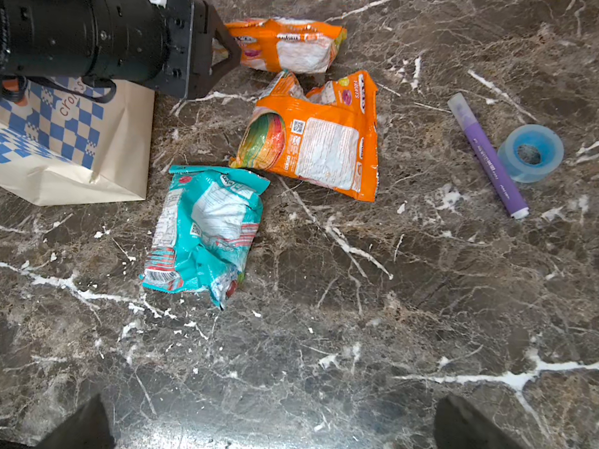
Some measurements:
| the small orange packet at 283,50 gripper-relative location | 0.8 centimeters right; 8.2 centimeters up; 33.6 centimeters forward |
| fingertips to the bigger orange packet at 315,144 along approach axis | 27.1 centimeters |
| fingers closest to the teal packet at 206,233 or the checkered paper bag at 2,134 | the teal packet |
| TCP advance needed to reach the purple marker | 26.4 centimeters |
| in-plane offset from the gripper axis to the bigger orange packet at 315,144 | 3.8 centimeters right; 0.4 centimeters up |
| the purple marker lateral side vs the fingertips | right |
| lateral gap from the gripper to the blue tape roll | 24.9 centimeters right |
